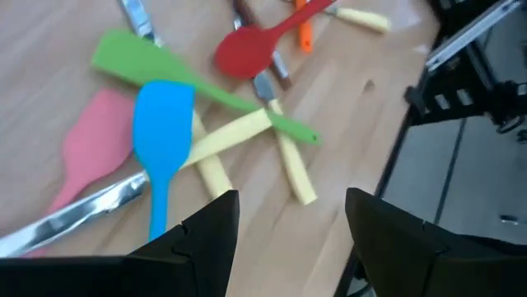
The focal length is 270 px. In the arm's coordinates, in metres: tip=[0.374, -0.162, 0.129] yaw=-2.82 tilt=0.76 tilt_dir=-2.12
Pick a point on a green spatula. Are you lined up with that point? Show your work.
Green spatula: pixel (141, 61)
Going straight down, the gripper lands at: (184, 189)
Gap right in the image ~ -0.039 m
Gap up in the image ~ 0.093 m
Image right, in the arm's axes = (cos(yaw), sin(yaw)) = (cos(-2.82), sin(-2.82)) = (-0.949, -0.316)
Image up, in the arm's axes = (-sin(yaw), cos(yaw)) = (0.316, -0.949)
Move = gap right * image right + gap up * image up = -0.039 * (-0.949, -0.316) + 0.093 * (0.316, -0.949) = (0.066, -0.076) m
Goal = tip + move = (0.374, -0.162) + (0.066, -0.076) = (0.440, -0.238) m
Length of the move = sqrt(0.066**2 + (-0.076)**2) = 0.101 m
Lined up (within 0.02 m)? 0.101 >= 0.02, so no
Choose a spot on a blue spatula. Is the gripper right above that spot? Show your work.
Blue spatula: pixel (162, 136)
Going straight down, the gripper lands at: (184, 189)
Gap right in the image ~ -0.027 m
Gap up in the image ~ 0.036 m
Image right, in the arm's axes = (cos(yaw), sin(yaw)) = (cos(-2.82), sin(-2.82)) = (-0.949, -0.316)
Image up, in the arm's axes = (-sin(yaw), cos(yaw)) = (0.316, -0.949)
Move = gap right * image right + gap up * image up = -0.027 * (-0.949, -0.316) + 0.036 * (0.316, -0.949) = (0.037, -0.026) m
Goal = tip + move = (0.374, -0.162) + (0.037, -0.026) = (0.411, -0.188) m
Length of the move = sqrt(0.037**2 + (-0.026)**2) = 0.045 m
Lined up (within 0.02 m)? 0.045 >= 0.02, so no
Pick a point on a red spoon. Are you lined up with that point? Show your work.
Red spoon: pixel (245, 51)
Going straight down, the gripper lands at: (184, 189)
Gap right in the image ~ 0.046 m
Gap up in the image ~ 0.123 m
Image right, in the arm's axes = (cos(yaw), sin(yaw)) = (cos(-2.82), sin(-2.82)) = (-0.949, -0.316)
Image up, in the arm's axes = (-sin(yaw), cos(yaw)) = (0.316, -0.949)
Move = gap right * image right + gap up * image up = 0.046 * (-0.949, -0.316) + 0.123 * (0.316, -0.949) = (-0.005, -0.131) m
Goal = tip + move = (0.374, -0.162) + (-0.005, -0.131) = (0.369, -0.293) m
Length of the move = sqrt((-0.005)**2 + (-0.131)**2) = 0.131 m
Lined up (within 0.02 m)? 0.131 >= 0.02, so no
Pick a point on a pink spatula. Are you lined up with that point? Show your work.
Pink spatula: pixel (89, 150)
Going straight down, the gripper lands at: (184, 189)
Gap right in the image ~ -0.067 m
Gap up in the image ~ 0.028 m
Image right, in the arm's axes = (cos(yaw), sin(yaw)) = (cos(-2.82), sin(-2.82)) = (-0.949, -0.316)
Image up, in the arm's axes = (-sin(yaw), cos(yaw)) = (0.316, -0.949)
Move = gap right * image right + gap up * image up = -0.067 * (-0.949, -0.316) + 0.028 * (0.316, -0.949) = (0.072, -0.005) m
Goal = tip + move = (0.374, -0.162) + (0.072, -0.005) = (0.446, -0.167) m
Length of the move = sqrt(0.072**2 + (-0.005)**2) = 0.072 m
Lined up (within 0.02 m)? 0.072 >= 0.02, so no
